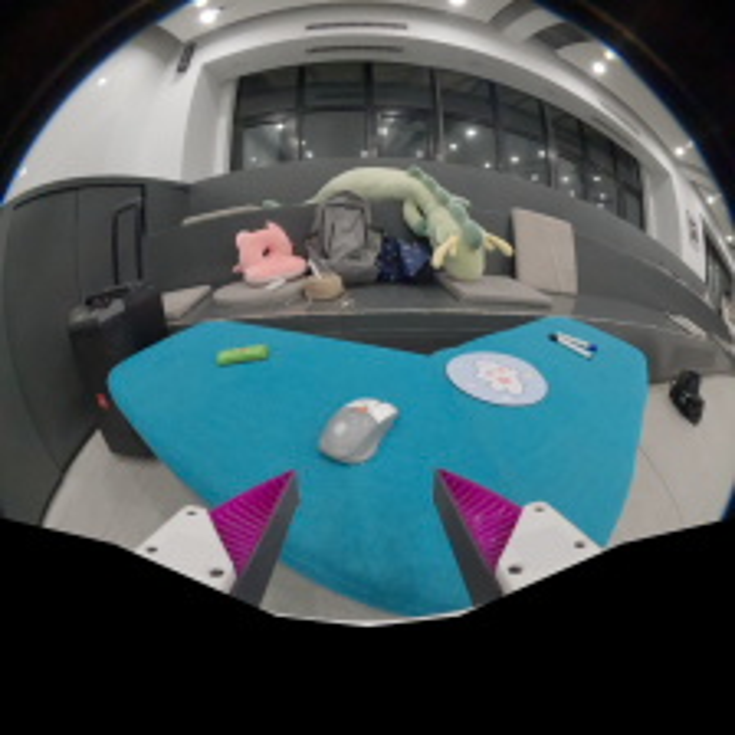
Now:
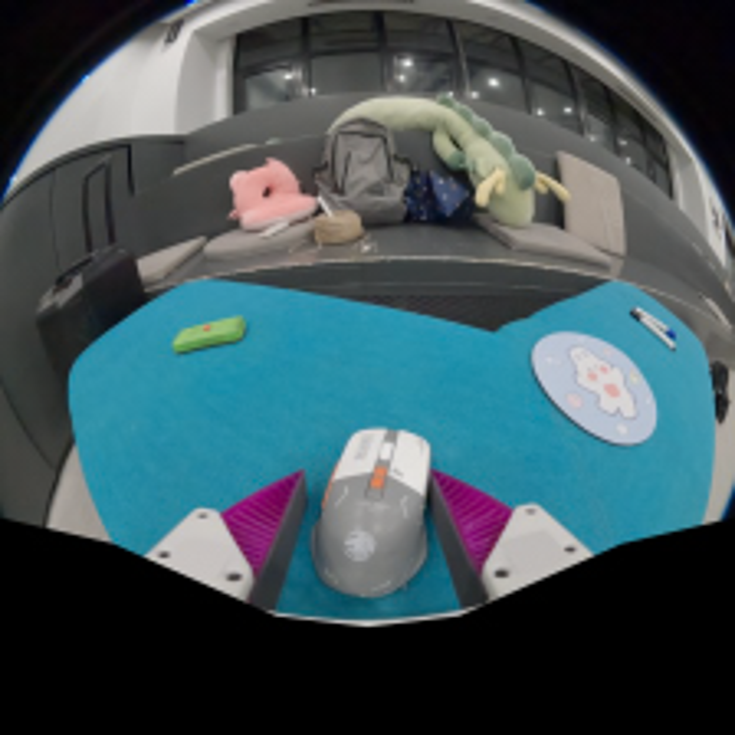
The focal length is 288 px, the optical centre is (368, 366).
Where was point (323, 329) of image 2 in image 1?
[318, 354]
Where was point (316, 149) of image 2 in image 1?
[307, 217]
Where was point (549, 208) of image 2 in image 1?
[502, 261]
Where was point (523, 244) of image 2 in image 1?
[469, 296]
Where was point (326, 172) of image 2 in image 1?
[315, 238]
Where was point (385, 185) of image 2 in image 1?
[362, 251]
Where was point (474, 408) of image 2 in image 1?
[405, 388]
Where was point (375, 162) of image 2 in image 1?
[355, 231]
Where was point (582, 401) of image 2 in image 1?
[476, 385]
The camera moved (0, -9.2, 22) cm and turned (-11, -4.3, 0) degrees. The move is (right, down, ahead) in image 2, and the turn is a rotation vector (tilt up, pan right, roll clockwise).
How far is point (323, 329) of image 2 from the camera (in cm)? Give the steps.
Match in image 1: (318, 354)
Lens distortion: small
Corrected for the turn = (318, 354) rotated by (11, 4.3, 0) degrees = (339, 298)
Parallax in y = 298 - 329 = -31 px
Pixels from centre = 298 - 366 = -68 px
Depth = (focal length × move down - pixels from centre × move ahead) / parallax = (288 × (-9.2) - (-68) × 22) / (-31) = (-2649.6 - (-1496)) / (-31) = -1153.6 / (-31) = 37.2 cm
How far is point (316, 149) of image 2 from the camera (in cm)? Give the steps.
Match in image 1: (307, 217)
Lens distortion: too large to triangulate
Depth ≈ 90.2 cm
